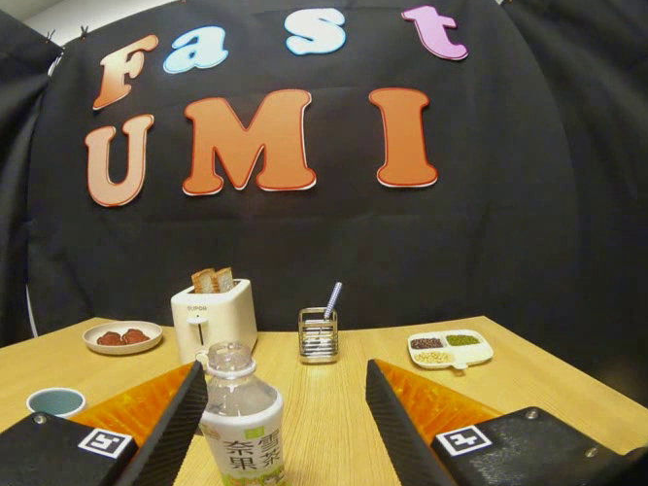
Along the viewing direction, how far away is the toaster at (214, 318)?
Roughly 48.1 cm
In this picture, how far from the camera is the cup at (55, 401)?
Roughly 21.3 cm
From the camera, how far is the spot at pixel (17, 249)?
Roughly 78.7 cm
